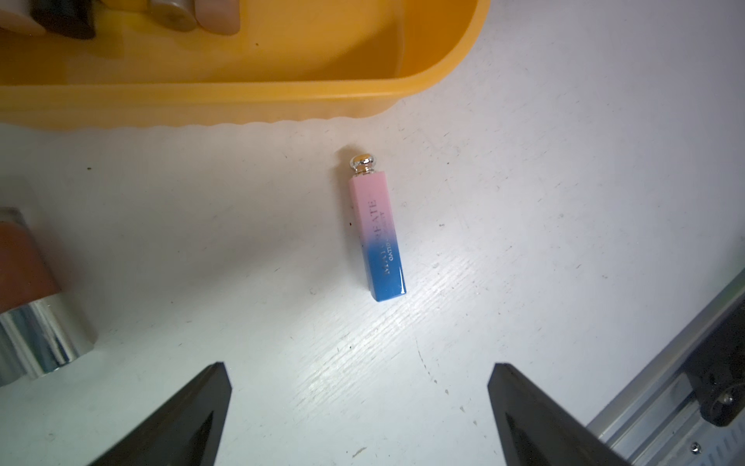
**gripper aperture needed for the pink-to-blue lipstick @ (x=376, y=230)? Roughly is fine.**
Around 20 millimetres.

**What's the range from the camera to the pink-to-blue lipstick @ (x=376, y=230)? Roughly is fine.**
Around 149 millimetres.

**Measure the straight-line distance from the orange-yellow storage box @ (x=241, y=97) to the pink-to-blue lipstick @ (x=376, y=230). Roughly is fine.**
Around 87 millimetres.

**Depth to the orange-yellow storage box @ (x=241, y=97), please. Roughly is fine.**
Around 90 millimetres.

